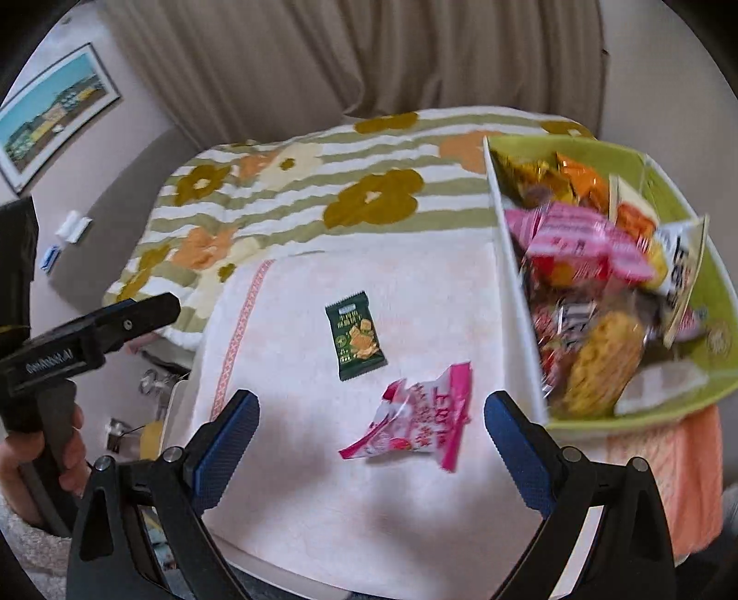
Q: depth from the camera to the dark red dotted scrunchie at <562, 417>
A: I can't spot any dark red dotted scrunchie.
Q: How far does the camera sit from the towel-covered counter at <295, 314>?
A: Approximately 361 mm.
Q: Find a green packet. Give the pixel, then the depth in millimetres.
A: <355, 335>, 311 mm
